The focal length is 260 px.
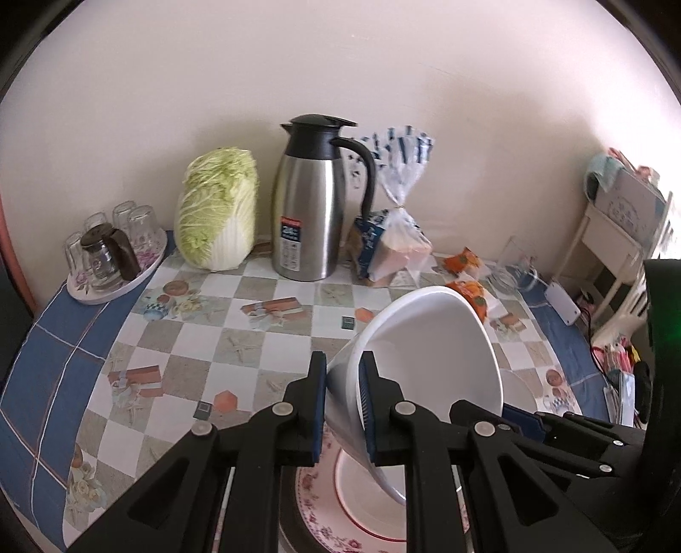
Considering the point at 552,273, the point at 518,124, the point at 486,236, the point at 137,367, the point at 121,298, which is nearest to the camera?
the point at 137,367

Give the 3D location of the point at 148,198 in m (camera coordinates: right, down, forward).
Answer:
(-0.452, -0.224, 0.467)

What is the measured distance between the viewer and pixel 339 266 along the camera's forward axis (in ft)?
1.66

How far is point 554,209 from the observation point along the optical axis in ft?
1.67

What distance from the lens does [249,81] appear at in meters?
0.34

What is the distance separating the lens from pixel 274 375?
314 millimetres

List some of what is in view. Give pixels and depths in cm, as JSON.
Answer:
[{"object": "table", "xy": [179, 340], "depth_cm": 32.3}]

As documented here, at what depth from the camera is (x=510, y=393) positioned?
0.28 metres

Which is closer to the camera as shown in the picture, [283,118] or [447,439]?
[447,439]

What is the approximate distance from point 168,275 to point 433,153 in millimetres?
572

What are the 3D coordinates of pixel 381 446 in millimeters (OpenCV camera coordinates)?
(13, 45, 67)

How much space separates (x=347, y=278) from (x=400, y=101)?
35.9 cm

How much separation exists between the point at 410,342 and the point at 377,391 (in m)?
0.09

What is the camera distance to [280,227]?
40.3cm

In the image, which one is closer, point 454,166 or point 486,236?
point 454,166

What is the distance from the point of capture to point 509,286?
513mm

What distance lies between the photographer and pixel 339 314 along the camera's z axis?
0.41 metres

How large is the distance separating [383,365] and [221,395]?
0.22 metres
